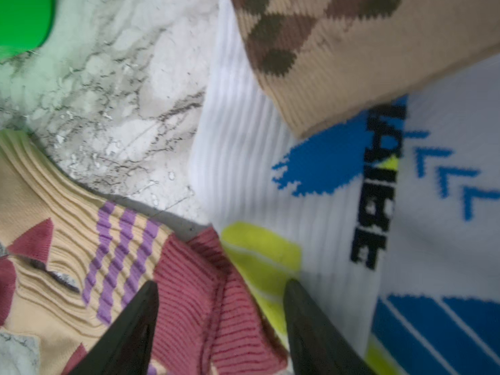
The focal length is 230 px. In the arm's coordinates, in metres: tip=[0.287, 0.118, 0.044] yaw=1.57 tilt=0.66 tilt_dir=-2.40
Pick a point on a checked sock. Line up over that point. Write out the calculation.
Checked sock: pixel (395, 34)
Where the gripper would land: (240, 276)
Error right in the picture ≈ 0.060 m
Error up in the picture ≈ 0.094 m
Picture right, in the arm's axes = (cos(yaw), sin(yaw)) = (cos(1.57), sin(1.57)) = (0.001, 1.000)
Picture up, in the arm's axes = (-sin(yaw), cos(yaw)) = (-1.000, 0.001)
Move = error right × picture right + error up × picture up = 0.060 × (0.001, 1.000) + 0.094 × (-1.000, 0.001) = (-0.094, 0.060) m
Goal = tip + move = (0.287, 0.118) + (-0.094, 0.060) = (0.193, 0.178) m
Length of the move = √((-0.094)² + 0.060²) = 0.112 m
Lined up before moving (within 0.02 m)? 0.112 ≥ 0.02, so no
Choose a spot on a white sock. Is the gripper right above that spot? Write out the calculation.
White sock: pixel (448, 234)
Where the gripper would land: (240, 276)
Error right in the picture ≈ 0.076 m
Error up in the picture ≈ 0.030 m
Picture right, in the arm's axes = (cos(yaw), sin(yaw)) = (cos(1.57), sin(1.57)) = (0.001, 1.000)
Picture up, in the arm's axes = (-sin(yaw), cos(yaw)) = (-1.000, 0.001)
Move = error right × picture right + error up × picture up = 0.076 × (0.001, 1.000) + 0.030 × (-1.000, 0.001) = (-0.030, 0.076) m
Goal = tip + move = (0.287, 0.118) + (-0.030, 0.076) = (0.257, 0.194) m
Length of the move = √((-0.030)² + 0.076²) = 0.082 m
Lined up (within 0.02 m)? 0.082 ≥ 0.02, so no
